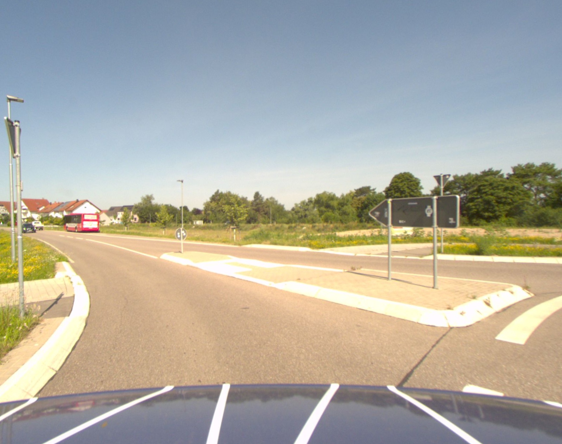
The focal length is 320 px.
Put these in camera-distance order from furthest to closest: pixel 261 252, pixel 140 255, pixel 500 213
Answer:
1. pixel 500 213
2. pixel 261 252
3. pixel 140 255

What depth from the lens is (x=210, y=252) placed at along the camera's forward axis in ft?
56.3

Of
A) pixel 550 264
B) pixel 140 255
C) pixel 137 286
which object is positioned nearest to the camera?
pixel 137 286

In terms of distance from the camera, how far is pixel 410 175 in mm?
83137

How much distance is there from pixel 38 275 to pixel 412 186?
267ft

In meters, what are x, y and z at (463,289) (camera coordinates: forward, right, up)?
(8.81, 4.32, -1.66)

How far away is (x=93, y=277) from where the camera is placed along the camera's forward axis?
978 cm

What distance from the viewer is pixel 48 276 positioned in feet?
29.7

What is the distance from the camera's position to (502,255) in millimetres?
12601

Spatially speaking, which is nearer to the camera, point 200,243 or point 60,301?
point 60,301

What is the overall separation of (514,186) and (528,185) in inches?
209

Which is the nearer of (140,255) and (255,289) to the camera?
(255,289)

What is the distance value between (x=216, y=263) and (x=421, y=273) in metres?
7.09

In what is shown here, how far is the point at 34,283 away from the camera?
834cm

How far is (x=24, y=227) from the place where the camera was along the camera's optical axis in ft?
154

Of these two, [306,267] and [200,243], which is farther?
[200,243]

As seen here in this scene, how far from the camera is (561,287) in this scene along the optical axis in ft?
30.3

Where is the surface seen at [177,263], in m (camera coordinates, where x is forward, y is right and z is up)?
(12.44, -4.29, -1.70)

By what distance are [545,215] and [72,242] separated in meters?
69.7

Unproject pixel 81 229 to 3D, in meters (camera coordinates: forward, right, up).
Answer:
(43.30, -29.86, -1.15)

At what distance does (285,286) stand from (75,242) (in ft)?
83.9

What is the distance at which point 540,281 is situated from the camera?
9.94 metres

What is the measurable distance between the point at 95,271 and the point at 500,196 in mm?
77550
